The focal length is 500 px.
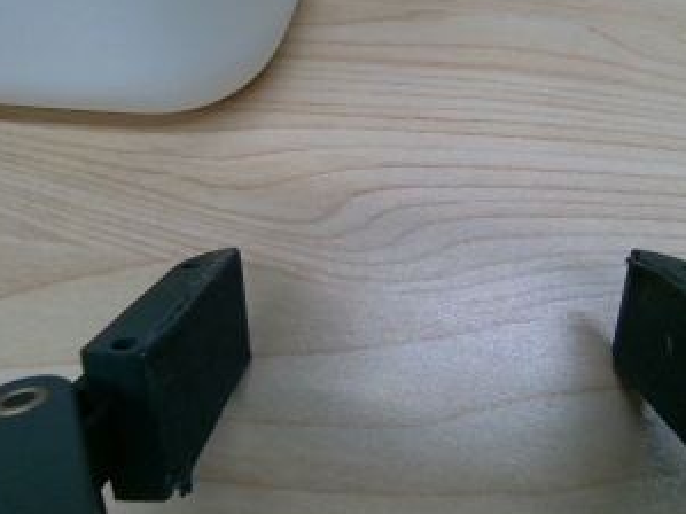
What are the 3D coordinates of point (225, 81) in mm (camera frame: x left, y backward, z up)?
(27, -122, 42)

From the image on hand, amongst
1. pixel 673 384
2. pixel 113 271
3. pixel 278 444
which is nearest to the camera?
pixel 673 384

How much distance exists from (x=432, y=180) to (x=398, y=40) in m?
0.051

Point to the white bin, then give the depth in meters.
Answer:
[102,44], 0.107 meters

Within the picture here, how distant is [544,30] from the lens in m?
0.144

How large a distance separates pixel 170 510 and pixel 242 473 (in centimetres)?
1.3

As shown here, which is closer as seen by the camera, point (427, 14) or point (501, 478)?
point (501, 478)

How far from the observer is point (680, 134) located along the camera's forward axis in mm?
122

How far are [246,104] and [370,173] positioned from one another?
1.61 inches

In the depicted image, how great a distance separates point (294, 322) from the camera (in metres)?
0.107

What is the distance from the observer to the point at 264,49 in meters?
0.124

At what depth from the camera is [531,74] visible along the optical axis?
0.445 feet

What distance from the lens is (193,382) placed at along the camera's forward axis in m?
0.074

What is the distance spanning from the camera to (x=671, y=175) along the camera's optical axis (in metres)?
0.116

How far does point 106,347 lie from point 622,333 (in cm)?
8.6

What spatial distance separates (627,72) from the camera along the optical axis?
13.4 centimetres

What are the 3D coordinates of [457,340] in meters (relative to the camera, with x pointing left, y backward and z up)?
(-0.024, -0.102, -0.017)

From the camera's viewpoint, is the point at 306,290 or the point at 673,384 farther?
the point at 306,290
